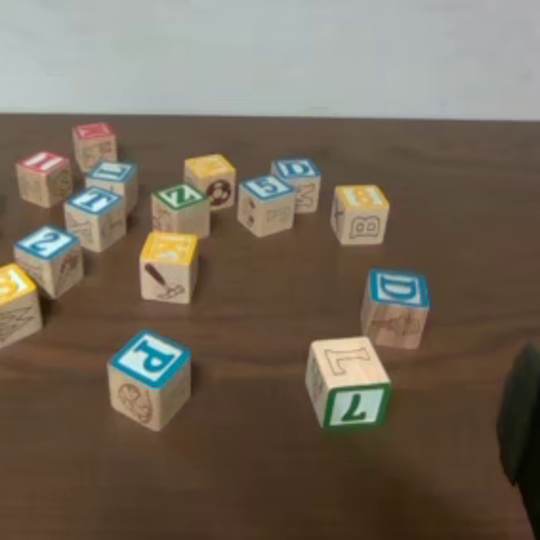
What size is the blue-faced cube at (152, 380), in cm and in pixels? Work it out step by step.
Physical span: about 4.2 cm
Opposite edges: (110, 359), (187, 398)
Span in pixels = sqrt((187 - 110)^2 + (398 - 359)^2) = 86 px
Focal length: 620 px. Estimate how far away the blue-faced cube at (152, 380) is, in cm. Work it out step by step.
Distance from the camera = focal length * physical span / span in pixels = 620 * 4.2 / 86 = 30.3 cm
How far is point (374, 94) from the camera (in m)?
0.600
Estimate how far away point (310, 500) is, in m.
0.262
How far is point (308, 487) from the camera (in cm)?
26.8
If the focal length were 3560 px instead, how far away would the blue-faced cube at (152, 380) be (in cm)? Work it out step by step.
Distance from the camera = focal length * physical span / span in pixels = 3560 * 4.2 / 86 = 173.9 cm
